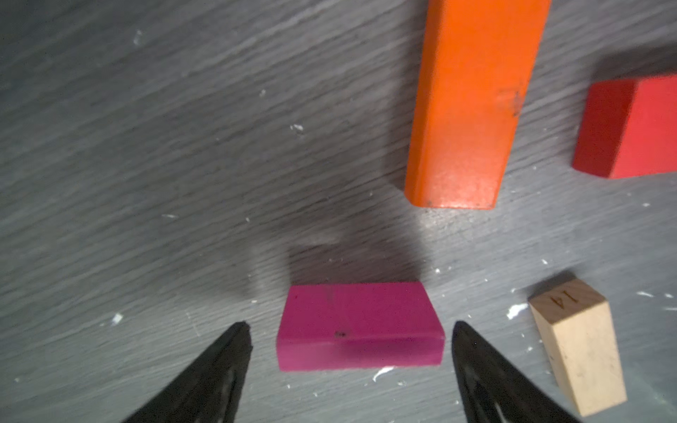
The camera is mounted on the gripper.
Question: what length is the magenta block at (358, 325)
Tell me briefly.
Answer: In real life, the magenta block at (358, 325) is about 5.9 centimetres long.

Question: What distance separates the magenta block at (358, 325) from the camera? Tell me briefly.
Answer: The range from the camera to the magenta block at (358, 325) is 8.7 centimetres.

